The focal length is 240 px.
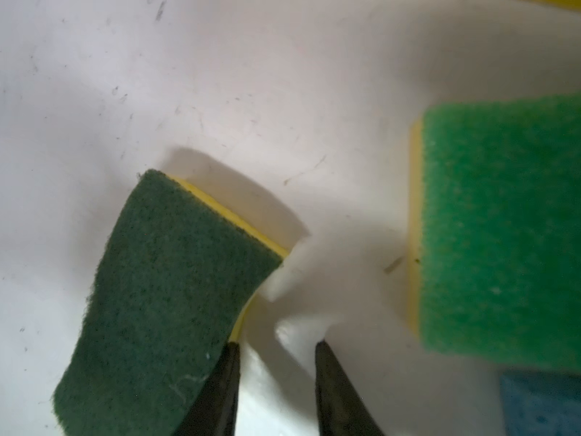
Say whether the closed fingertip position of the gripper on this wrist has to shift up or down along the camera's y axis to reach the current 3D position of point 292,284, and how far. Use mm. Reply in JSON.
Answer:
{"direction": "up", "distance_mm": 23}

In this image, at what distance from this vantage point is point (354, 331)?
0.319 ft

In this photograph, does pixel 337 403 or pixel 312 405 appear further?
pixel 312 405

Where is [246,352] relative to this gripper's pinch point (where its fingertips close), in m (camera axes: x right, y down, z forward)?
(-0.014, 0.007, 0.014)

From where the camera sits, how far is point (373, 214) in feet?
0.312

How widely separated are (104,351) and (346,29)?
156mm

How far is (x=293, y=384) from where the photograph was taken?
0.339 ft

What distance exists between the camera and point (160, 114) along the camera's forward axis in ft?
0.389

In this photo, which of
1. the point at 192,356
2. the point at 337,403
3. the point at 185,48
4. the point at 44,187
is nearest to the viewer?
the point at 337,403

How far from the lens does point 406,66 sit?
93 mm

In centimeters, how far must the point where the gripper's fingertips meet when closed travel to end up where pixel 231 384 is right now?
2.2

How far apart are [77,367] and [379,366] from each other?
0.124m

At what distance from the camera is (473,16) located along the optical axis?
0.089 m

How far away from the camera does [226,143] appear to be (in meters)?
0.110

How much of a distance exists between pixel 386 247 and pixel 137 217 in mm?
98

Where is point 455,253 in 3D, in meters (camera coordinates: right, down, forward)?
(0.048, 0.009, 0.074)

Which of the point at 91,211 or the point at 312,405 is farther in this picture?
the point at 91,211

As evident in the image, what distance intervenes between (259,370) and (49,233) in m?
0.143

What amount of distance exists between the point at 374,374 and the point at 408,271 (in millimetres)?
40

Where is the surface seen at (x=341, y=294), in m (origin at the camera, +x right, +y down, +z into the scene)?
(0.020, 0.028, 0.098)

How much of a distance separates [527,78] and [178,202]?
127 millimetres

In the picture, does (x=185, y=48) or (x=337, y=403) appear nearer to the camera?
(x=337, y=403)

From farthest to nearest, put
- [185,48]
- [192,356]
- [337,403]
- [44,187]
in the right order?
[44,187], [185,48], [192,356], [337,403]

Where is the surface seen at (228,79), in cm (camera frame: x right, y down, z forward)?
(-2.8, -5.9, 11.0)

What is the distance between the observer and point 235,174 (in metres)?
0.109

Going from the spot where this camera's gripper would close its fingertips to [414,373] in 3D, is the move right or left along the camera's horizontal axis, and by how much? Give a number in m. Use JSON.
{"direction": "right", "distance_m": 0.051}

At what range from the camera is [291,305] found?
0.340 feet
